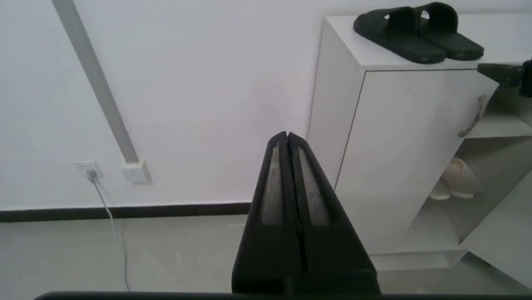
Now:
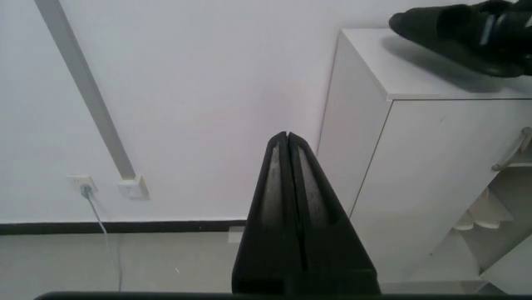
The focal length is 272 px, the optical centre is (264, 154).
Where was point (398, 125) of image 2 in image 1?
[371, 94]
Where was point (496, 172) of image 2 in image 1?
[461, 138]
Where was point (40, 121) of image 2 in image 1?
[50, 108]
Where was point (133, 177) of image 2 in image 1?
[136, 161]
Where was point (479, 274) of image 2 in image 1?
[459, 244]
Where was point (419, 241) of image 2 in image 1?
[400, 208]
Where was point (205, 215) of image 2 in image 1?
[205, 198]
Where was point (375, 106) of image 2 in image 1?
[352, 79]
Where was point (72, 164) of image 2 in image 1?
[80, 150]
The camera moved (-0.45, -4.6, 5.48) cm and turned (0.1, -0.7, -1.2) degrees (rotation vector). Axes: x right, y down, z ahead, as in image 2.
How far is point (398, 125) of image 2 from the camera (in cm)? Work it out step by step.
Same point in image 1: (371, 94)
Lens distortion: small
Without the rotation = (371, 94) rotated by (-0.1, 0.7, 1.2) degrees = (376, 97)
Shift in y = 97 − 125 = -28 px
Pixels from centre = 97 − 154 = -57 px
Depth = (focal length × move down − pixels from centre × move ahead) / shift = (272 × (-4.6) − (-57) × 5.48) / (-28) = (-1251.2 − (-312.36)) / (-28) = -938.84 / (-28) = 33.5 cm
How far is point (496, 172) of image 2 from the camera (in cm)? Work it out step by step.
Same point in image 1: (461, 138)
Lens distortion: small
Without the rotation = (461, 138) rotated by (-0.1, 0.7, 1.2) degrees = (466, 143)
Shift in x = 466 − 496 = -30 px
Pixels from centre = 466 − 264 = 202 px
Depth = (focal length × move right − pixels from centre × move ahead) / shift = (272 × (-0.45) − 202 × 5.48) / (-30) = (-122.4 − 1106.96) / (-30) = -1229.36 / (-30) = 41.0 cm
